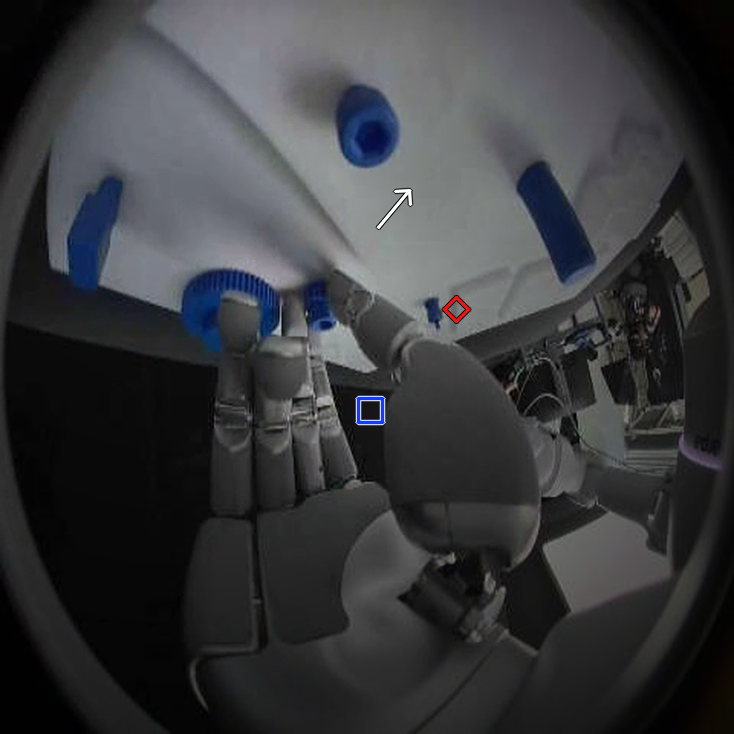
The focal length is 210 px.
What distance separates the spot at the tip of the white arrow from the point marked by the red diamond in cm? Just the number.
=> 13.3
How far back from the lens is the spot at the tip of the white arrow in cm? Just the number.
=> 7.0
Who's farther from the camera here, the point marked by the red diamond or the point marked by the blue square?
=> point marked by the blue square
